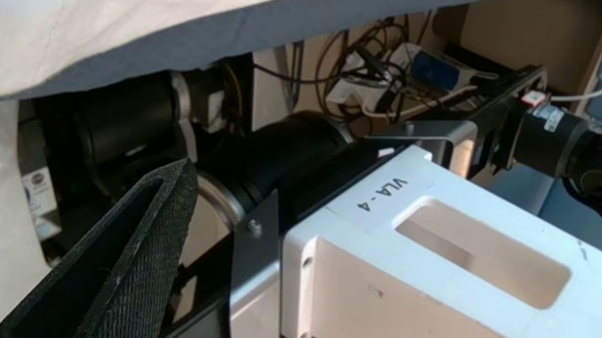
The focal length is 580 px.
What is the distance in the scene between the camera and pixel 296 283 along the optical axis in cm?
47.4

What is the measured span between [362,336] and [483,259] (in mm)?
123

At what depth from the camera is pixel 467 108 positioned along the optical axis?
64.7cm

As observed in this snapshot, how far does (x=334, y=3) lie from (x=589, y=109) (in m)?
1.21

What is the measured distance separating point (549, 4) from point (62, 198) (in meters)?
1.15

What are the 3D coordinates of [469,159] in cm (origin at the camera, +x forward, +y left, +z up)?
(64.9, -19.1, 1.2)

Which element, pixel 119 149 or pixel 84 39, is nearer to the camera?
pixel 84 39

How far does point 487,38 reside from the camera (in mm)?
1557

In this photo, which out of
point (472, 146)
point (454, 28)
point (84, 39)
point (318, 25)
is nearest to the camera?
point (84, 39)

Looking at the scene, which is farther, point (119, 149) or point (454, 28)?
point (454, 28)

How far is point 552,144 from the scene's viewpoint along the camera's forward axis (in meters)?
0.69

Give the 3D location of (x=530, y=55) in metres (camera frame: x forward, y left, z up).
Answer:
(1.455, -0.584, 0.290)

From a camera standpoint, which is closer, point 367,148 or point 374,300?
point 374,300

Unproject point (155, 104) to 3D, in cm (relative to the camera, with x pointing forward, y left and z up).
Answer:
(78.0, 18.1, 8.1)

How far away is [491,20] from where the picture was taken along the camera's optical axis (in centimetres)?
152.5

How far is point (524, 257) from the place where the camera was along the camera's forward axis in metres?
0.46

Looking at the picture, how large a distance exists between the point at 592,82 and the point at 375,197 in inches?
40.79

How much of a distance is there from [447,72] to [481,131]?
38.57 inches

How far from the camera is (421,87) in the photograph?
1617 mm

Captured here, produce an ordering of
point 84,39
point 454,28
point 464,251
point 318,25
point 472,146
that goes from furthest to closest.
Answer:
1. point 454,28
2. point 472,146
3. point 464,251
4. point 318,25
5. point 84,39

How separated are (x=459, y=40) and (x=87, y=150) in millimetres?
1191

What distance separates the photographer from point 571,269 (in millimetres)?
438

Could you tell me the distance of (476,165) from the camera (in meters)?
0.69
